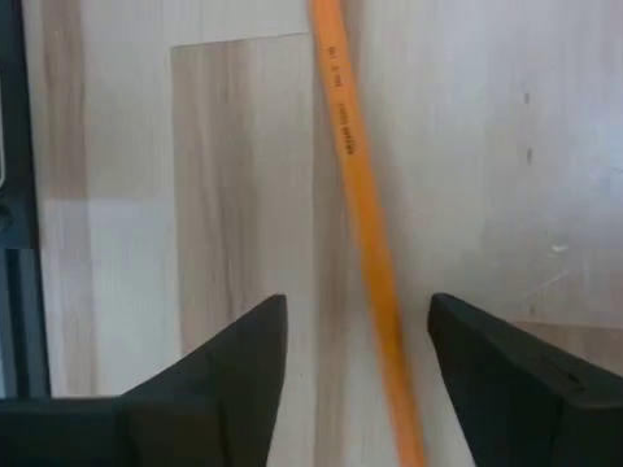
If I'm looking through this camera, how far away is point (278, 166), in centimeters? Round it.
It's roughly 11 cm from the lens.
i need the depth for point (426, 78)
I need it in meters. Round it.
Depth: 0.09 m.
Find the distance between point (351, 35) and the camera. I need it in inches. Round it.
4 in from the camera.
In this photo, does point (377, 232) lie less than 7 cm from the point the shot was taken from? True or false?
False.
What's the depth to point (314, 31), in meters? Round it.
0.10 m.
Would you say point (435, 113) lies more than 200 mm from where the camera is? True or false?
False.
